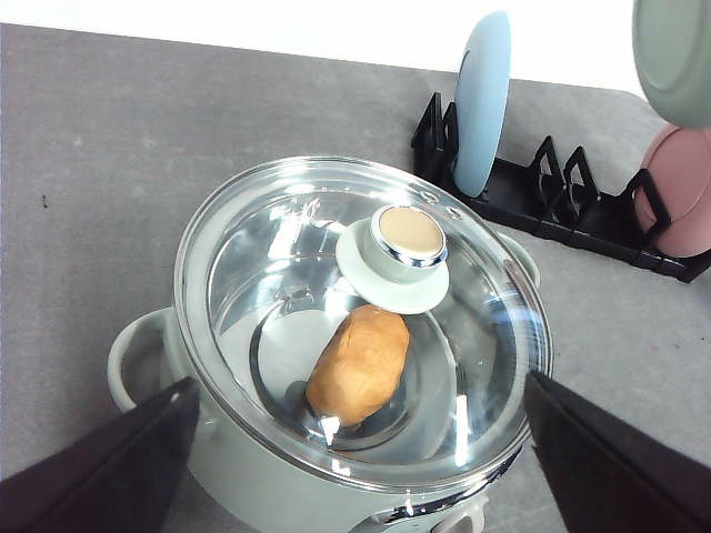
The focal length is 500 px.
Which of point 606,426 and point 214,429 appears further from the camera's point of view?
point 214,429

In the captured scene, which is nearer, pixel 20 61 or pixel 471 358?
pixel 471 358

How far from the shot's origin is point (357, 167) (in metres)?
0.384

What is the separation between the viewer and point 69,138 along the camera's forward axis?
510 mm

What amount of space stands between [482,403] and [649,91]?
419 mm

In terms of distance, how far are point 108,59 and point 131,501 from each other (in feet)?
2.118

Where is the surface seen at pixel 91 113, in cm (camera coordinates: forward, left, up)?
(54.1, 29.0, 16.4)

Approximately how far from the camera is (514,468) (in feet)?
1.419

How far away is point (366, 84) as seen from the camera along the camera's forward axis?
75.3 centimetres

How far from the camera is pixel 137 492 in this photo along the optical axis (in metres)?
0.096

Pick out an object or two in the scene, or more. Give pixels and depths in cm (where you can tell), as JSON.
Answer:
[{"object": "glass steamer lid", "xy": [334, 289]}, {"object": "potato", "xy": [358, 364], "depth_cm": 32.5}]

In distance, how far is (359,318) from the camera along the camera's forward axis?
0.352 meters

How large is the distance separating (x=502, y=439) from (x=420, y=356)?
13.7 centimetres

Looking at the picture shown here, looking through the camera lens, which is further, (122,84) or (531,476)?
(122,84)

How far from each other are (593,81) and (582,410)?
3.483ft

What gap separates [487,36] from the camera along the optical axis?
512mm

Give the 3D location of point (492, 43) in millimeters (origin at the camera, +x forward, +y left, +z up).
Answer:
(501, -127, 221)

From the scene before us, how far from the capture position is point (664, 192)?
0.651 meters
